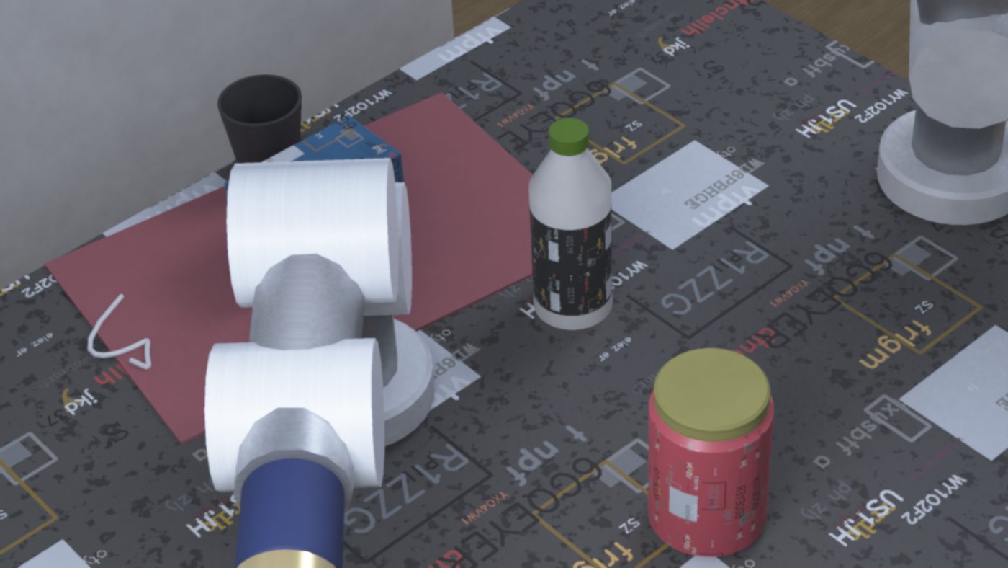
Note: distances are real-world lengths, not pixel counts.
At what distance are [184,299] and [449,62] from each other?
383mm

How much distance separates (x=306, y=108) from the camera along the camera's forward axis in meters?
2.346

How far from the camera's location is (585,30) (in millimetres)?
1949

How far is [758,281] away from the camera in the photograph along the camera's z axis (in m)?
1.681

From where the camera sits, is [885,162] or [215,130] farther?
[215,130]

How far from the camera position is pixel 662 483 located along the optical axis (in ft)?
4.709

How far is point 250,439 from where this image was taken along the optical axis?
1.263 metres

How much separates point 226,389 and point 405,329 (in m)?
0.341

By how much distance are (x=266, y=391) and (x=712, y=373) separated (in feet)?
1.063

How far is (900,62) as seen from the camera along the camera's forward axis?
10.292 feet

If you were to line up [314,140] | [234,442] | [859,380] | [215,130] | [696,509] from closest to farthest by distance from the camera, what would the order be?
[234,442], [696,509], [859,380], [314,140], [215,130]

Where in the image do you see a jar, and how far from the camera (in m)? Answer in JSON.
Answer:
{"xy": [709, 452], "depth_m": 1.389}

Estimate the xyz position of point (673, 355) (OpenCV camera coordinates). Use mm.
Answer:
(134, 57, 1622)

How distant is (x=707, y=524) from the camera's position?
4.720ft

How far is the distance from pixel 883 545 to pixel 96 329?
649 mm

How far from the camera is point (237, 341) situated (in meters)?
1.650

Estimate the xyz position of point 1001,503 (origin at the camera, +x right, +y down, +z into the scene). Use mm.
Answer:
(362, 160, 1495)

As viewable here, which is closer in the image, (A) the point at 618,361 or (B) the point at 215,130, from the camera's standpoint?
(A) the point at 618,361
